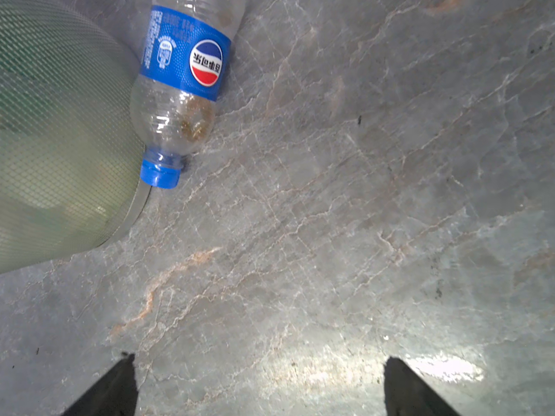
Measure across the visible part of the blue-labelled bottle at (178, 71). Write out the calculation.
Actual size ≈ 5.4 cm
Opposite edges: (141, 65), (221, 79)
Apparent size = √((221 - 141)² + (79 - 65)²) = 81 px
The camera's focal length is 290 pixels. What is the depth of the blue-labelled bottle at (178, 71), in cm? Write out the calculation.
Depth = focal length × actual size / apparent size = 290 × 5.4 / 81 = 19.3 cm
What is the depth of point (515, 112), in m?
0.159
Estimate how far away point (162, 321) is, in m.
0.279
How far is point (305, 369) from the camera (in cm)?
22.0
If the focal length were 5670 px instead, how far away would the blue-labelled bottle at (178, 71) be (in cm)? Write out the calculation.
Depth = focal length × actual size / apparent size = 5670 × 5.4 / 81 = 378.0 cm
